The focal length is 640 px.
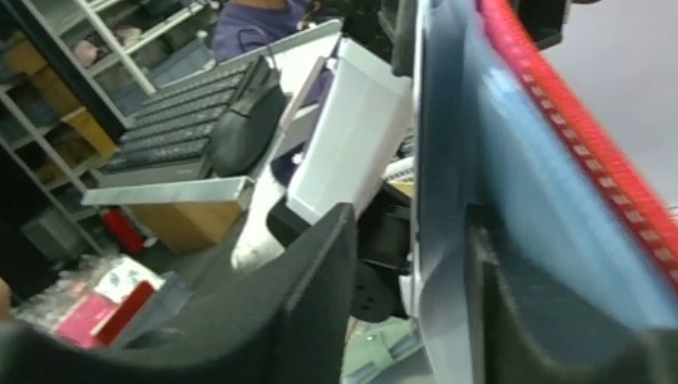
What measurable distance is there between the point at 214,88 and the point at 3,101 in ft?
14.50

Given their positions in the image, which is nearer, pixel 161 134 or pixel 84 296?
pixel 161 134

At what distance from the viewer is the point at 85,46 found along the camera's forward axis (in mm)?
4216

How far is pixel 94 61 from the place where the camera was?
4.25 metres

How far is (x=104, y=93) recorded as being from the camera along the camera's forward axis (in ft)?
14.23

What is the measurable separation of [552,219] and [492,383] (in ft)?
0.09

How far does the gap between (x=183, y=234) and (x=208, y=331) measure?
439.8 cm

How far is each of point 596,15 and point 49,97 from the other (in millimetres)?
4528

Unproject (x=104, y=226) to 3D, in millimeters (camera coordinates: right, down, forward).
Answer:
(-1639, 235, 4896)

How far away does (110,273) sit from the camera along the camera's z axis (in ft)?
12.08

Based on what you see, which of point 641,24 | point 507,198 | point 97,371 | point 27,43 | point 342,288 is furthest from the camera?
point 27,43

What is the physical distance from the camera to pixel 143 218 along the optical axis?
4.56 m

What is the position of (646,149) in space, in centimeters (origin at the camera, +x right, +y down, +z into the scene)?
(34.5, -4.6, 67.6)

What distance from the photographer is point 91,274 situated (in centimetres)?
395.8

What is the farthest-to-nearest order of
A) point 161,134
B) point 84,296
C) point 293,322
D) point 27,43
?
point 27,43 → point 84,296 → point 161,134 → point 293,322

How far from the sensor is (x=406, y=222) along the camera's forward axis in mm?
518

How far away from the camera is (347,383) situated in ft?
2.69

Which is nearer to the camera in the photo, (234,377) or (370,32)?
(234,377)

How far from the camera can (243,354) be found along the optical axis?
72 mm

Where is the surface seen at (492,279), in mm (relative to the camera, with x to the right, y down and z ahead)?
(24, 13, 98)

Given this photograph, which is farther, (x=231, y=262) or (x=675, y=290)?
(x=231, y=262)

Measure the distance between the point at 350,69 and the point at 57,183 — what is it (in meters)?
4.87

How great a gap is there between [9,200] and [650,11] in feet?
15.56
